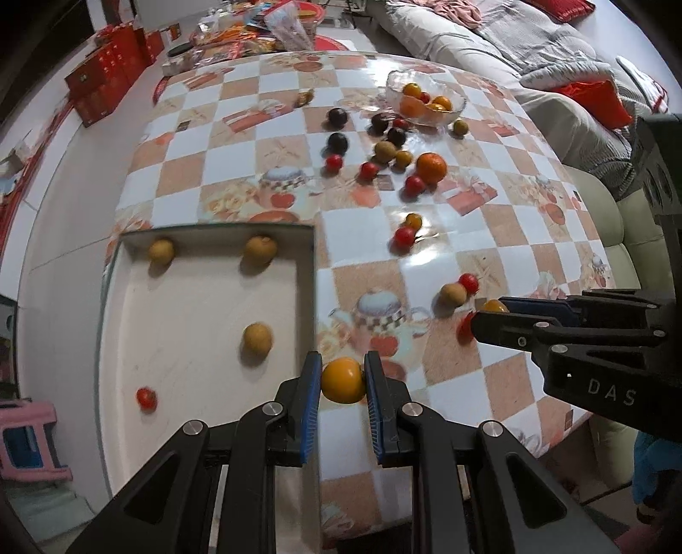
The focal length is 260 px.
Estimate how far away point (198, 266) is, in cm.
22.7
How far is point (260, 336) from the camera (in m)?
0.191
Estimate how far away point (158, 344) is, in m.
0.199
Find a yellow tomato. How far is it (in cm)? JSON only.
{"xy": [343, 380], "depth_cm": 10.9}
